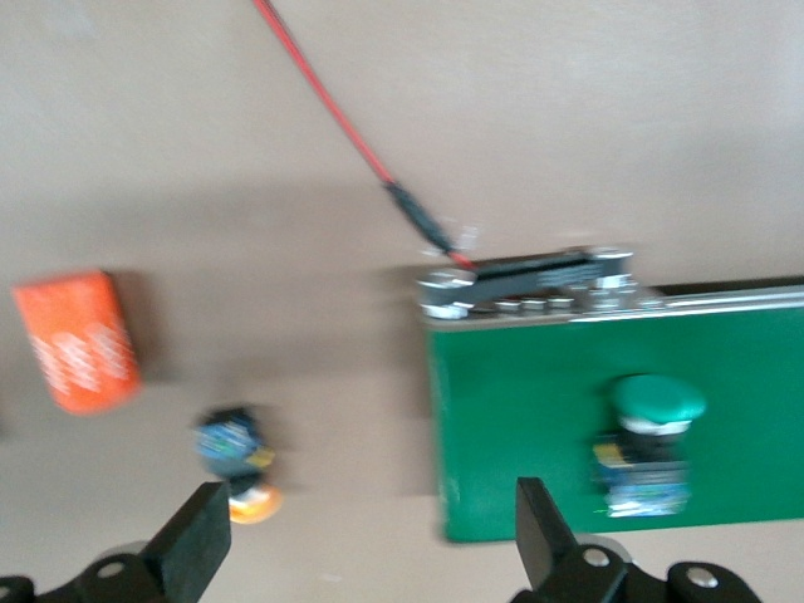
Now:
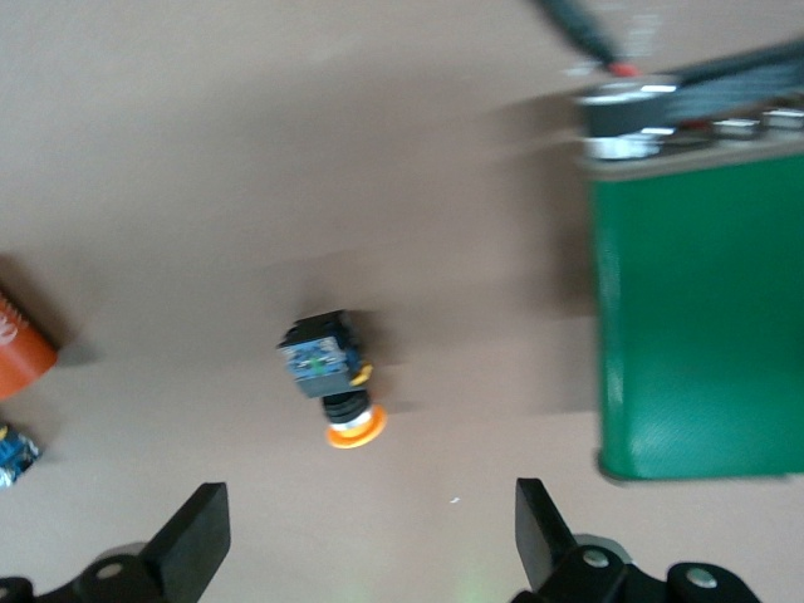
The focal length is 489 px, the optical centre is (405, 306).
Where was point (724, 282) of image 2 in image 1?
[509, 398]
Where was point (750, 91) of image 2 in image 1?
[514, 287]
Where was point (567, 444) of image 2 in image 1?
[427, 523]
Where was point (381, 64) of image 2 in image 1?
[299, 233]
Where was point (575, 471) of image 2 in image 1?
[434, 548]
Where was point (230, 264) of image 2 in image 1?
[160, 361]
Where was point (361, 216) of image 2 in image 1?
[273, 333]
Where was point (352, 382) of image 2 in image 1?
[253, 464]
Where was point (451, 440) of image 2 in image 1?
[333, 519]
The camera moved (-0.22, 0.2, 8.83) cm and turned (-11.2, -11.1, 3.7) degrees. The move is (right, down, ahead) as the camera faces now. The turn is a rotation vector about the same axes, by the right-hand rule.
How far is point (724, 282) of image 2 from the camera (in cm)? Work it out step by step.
In image 1: (509, 398)
Lens distortion: small
Corrected for the turn = (509, 398) rotated by (11.2, 11.1, -3.7) degrees = (614, 293)
Shift in x = 614 − 724 = -110 px
Pixels from centre = 614 − 405 = 209 px
Depth = (focal length × move right − pixels from centre × move ahead) / shift = (489 × (-0.22) − 209 × 8.83) / (-110) = (-107.58 − 1845.47) / (-110) = -1953.05 / (-110) = 17.8 cm
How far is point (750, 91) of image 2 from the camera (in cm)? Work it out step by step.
In image 1: (514, 287)
Lens distortion: small
Corrected for the turn = (514, 287) rotated by (11.2, 11.1, -3.7) degrees = (620, 173)
Shift in x = 620 − 750 = -130 px
Pixels from centre = 620 − 405 = 215 px
Depth = (focal length × move right − pixels from centre × move ahead) / shift = (489 × (-0.22) − 215 × 8.83) / (-130) = (-107.58 − 1898.45) / (-130) = -2006.03 / (-130) = 15.4 cm
